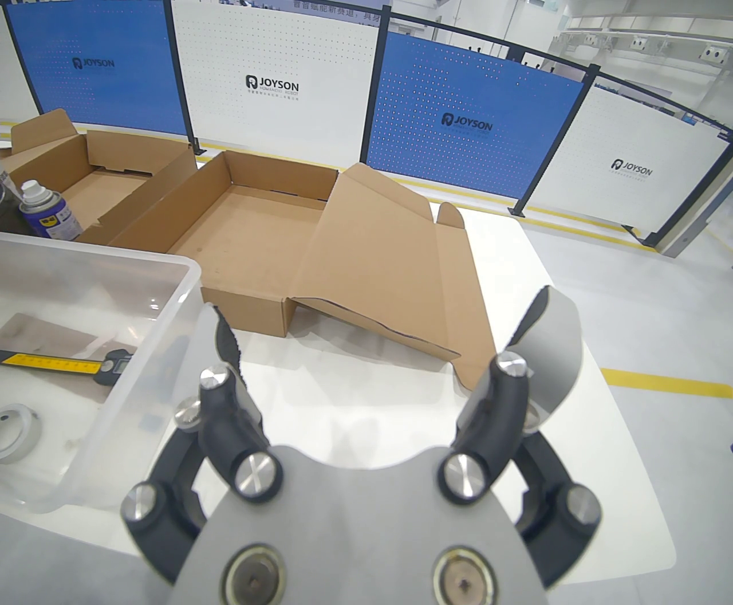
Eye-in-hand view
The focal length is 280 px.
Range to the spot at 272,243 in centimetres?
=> That's 42.6 centimeters.
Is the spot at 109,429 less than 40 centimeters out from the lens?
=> yes
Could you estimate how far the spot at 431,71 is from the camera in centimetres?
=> Its depth is about 185.8 centimeters.
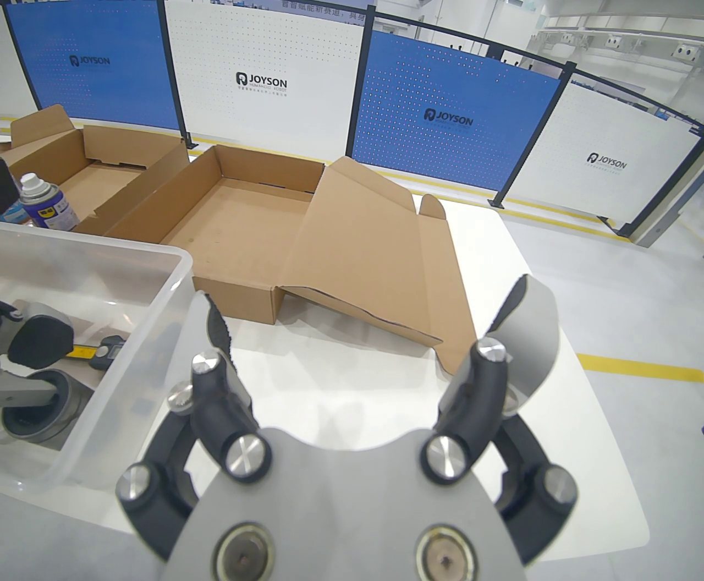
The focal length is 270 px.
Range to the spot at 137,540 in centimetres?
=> That's 17.4 centimeters.
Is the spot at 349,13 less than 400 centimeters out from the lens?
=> yes
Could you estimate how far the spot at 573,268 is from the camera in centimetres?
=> Its depth is about 188.8 centimeters.
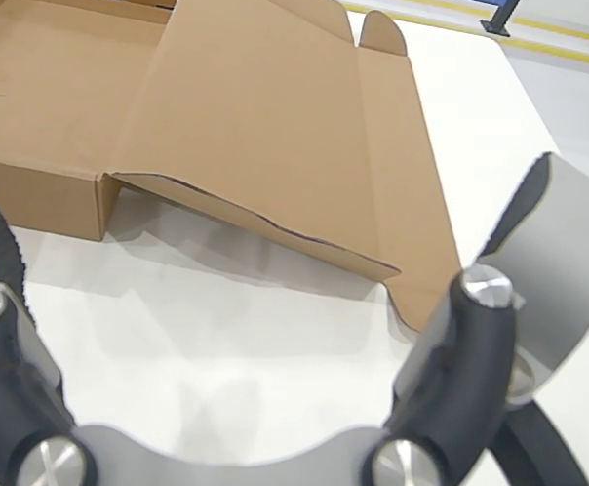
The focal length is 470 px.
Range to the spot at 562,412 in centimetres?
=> That's 33.0 centimeters.
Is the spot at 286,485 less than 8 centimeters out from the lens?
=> yes
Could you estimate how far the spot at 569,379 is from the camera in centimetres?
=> Its depth is about 34.6 centimeters.
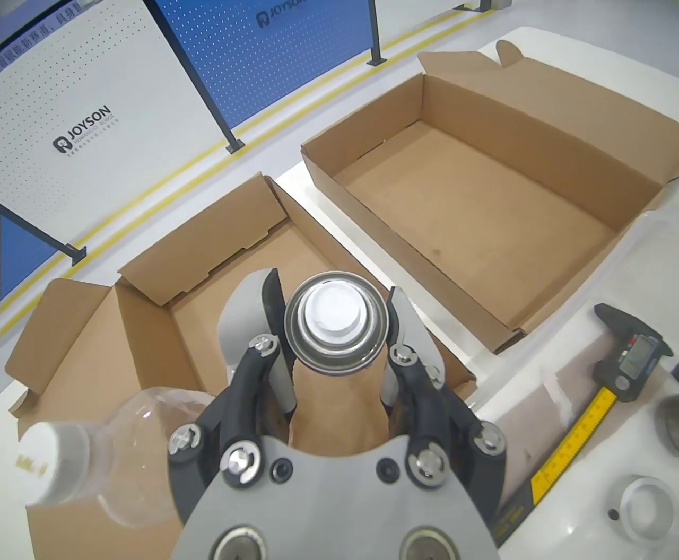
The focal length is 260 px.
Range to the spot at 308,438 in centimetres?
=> That's 23.0 centimeters.
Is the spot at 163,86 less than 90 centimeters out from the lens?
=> no
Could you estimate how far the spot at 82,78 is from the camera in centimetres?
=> Its depth is about 129.1 centimeters.
